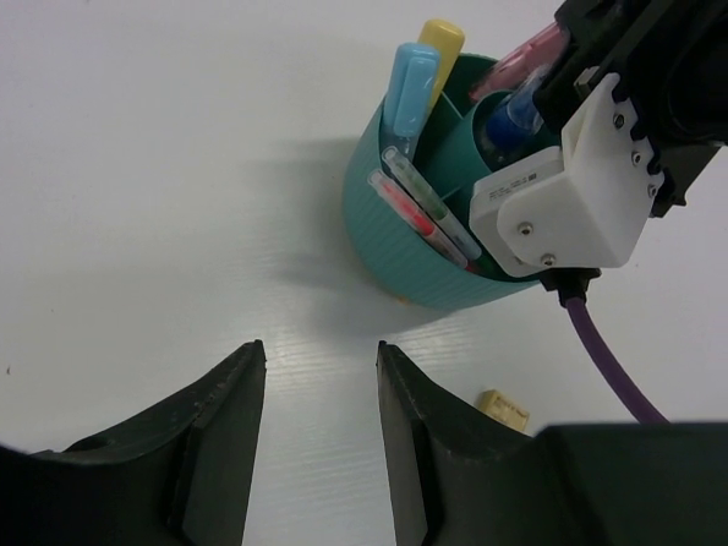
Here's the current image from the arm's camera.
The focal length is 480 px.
Compared with the jaws, is the yellow marker near (439,44) on the left or the right?

Right

What is the Euclidean distance from the gripper fingertips to the light-blue marker near (411,87), in centimetres?

16.4 centimetres

How far forward of the tool tip is the yellow marker near (439,44), along the tool axis, in centimetres?

18.0 centimetres

